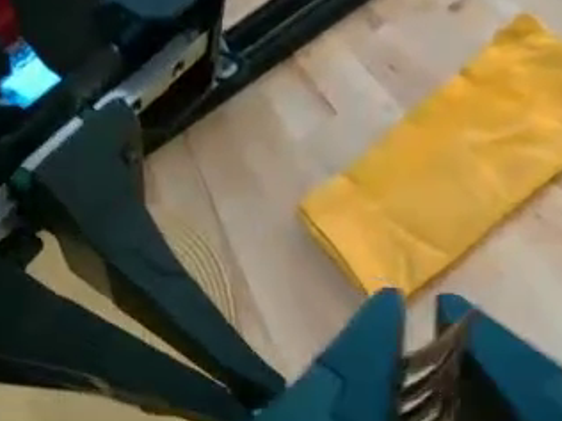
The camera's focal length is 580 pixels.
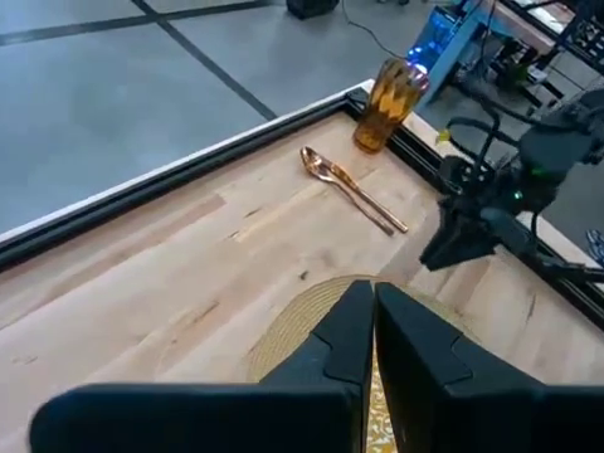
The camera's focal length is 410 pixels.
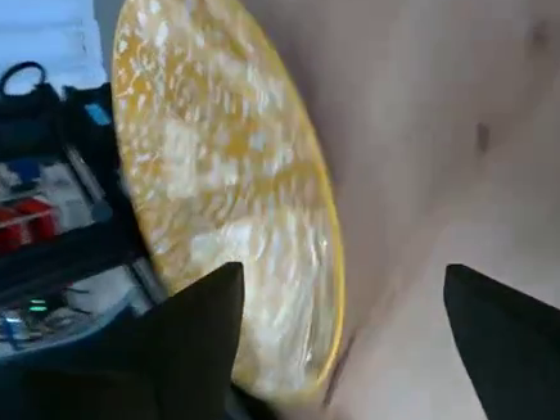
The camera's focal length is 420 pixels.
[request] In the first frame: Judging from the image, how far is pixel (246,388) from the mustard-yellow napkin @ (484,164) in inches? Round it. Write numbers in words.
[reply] twelve inches
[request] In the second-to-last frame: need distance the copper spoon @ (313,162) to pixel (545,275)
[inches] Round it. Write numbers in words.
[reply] nineteen inches
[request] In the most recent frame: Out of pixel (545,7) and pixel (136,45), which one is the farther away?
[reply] pixel (136,45)
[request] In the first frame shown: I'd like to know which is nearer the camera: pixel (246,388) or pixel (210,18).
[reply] pixel (246,388)
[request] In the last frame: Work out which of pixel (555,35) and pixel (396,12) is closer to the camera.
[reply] pixel (555,35)
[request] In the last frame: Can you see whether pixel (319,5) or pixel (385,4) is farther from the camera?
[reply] pixel (319,5)
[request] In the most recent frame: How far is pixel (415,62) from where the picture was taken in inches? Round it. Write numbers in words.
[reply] five inches
